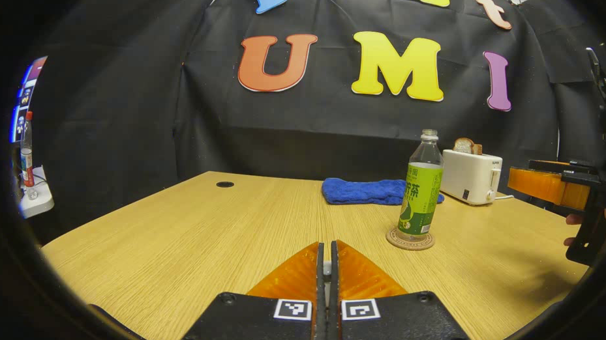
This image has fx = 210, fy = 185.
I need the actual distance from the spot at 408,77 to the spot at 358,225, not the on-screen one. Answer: 0.596 m
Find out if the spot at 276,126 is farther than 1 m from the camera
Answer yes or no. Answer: no
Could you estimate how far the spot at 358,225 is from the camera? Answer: 0.374 m
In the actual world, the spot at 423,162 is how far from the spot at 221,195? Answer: 0.462 m
